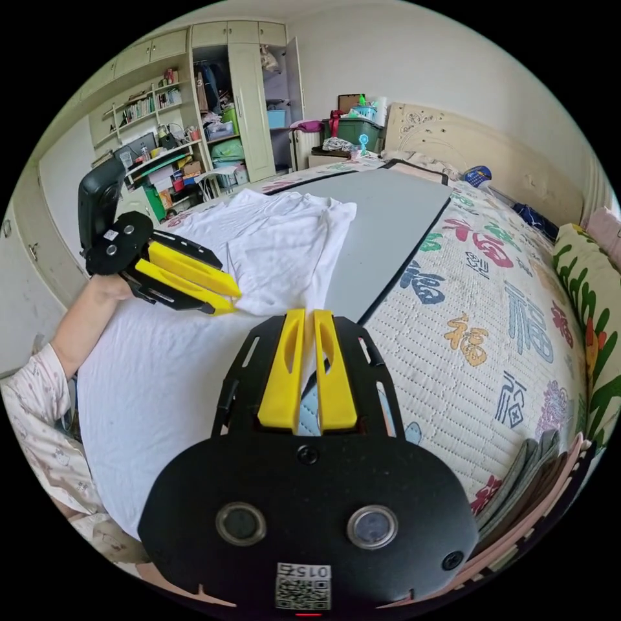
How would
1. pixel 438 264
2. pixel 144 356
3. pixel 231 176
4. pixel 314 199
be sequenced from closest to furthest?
pixel 144 356
pixel 438 264
pixel 314 199
pixel 231 176

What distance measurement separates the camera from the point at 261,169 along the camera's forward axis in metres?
2.58

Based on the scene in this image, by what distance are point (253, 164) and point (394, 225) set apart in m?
3.33

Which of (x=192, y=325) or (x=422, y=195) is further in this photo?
(x=422, y=195)

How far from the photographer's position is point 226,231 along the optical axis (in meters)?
0.44

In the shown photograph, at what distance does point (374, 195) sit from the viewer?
57.4cm

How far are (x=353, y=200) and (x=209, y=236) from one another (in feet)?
1.54

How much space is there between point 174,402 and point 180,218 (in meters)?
0.91

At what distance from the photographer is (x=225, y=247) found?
37.9cm

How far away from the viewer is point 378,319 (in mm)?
243

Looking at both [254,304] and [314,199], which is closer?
[254,304]

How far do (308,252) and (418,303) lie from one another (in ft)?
0.70

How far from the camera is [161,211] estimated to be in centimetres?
206.1

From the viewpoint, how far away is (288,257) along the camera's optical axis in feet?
1.08

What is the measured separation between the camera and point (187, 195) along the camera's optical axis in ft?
7.70

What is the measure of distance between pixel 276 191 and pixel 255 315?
0.73m

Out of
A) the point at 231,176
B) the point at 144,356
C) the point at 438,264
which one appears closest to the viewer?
the point at 144,356

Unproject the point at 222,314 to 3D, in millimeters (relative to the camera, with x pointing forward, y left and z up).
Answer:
(256, 126, 2)

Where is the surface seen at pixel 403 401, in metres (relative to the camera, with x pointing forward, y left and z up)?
(0.175, -0.108, -0.096)

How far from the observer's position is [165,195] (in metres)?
2.02

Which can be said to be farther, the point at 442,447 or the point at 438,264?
the point at 438,264

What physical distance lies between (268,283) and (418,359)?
0.812ft

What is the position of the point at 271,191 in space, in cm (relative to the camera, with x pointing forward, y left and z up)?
(70.3, 16.0, 55.7)
